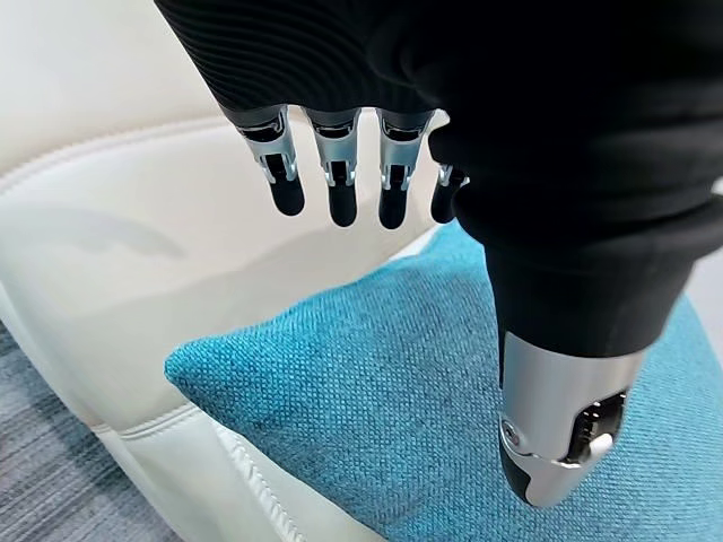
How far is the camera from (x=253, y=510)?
0.219m

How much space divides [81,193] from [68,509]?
1.437 ft

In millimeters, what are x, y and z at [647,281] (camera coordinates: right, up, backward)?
(40, 1, -50)

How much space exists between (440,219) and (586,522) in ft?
0.495

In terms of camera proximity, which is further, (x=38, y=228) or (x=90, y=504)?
(x=90, y=504)

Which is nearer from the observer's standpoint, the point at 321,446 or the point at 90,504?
the point at 321,446

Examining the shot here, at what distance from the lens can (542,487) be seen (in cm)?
8.1

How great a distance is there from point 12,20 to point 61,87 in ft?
0.133

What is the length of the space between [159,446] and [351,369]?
168 millimetres

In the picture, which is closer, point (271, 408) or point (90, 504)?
point (271, 408)

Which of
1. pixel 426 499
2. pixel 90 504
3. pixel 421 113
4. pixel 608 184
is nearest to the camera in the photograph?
pixel 608 184

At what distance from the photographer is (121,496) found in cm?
46.1

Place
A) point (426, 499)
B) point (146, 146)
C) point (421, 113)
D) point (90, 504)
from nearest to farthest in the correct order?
point (421, 113) < point (426, 499) < point (146, 146) < point (90, 504)

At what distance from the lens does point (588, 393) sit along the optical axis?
0.205ft

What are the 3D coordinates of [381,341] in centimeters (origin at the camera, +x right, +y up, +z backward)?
(0.6, -2.3, -16.1)

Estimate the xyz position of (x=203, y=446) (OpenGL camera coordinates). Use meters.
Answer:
(-0.101, -0.095, -0.217)

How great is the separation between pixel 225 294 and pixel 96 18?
0.585 ft

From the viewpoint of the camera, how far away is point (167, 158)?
0.732 feet

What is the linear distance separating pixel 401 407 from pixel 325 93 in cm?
12.2

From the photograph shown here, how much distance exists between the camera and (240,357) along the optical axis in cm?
14.8

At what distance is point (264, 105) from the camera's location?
0.098 m

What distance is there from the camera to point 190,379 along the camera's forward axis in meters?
0.146

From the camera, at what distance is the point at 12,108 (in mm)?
189
